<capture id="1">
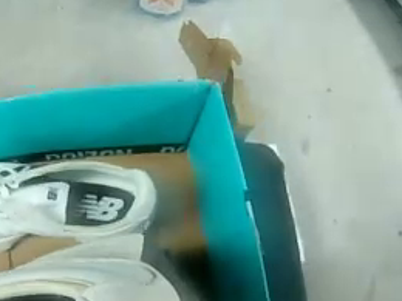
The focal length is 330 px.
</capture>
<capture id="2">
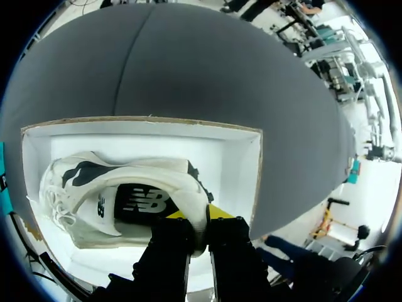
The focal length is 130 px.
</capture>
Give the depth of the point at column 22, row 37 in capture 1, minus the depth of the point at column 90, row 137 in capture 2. 1.29 m
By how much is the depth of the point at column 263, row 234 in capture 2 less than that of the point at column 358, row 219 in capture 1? 1.09 m
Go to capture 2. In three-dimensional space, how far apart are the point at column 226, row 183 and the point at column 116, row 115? 0.22 m
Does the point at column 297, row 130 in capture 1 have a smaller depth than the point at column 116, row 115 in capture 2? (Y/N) N
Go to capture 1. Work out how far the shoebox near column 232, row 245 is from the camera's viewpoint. 0.31 m
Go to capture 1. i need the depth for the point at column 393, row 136 1.71 m
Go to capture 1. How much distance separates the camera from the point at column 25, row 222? 0.28 m
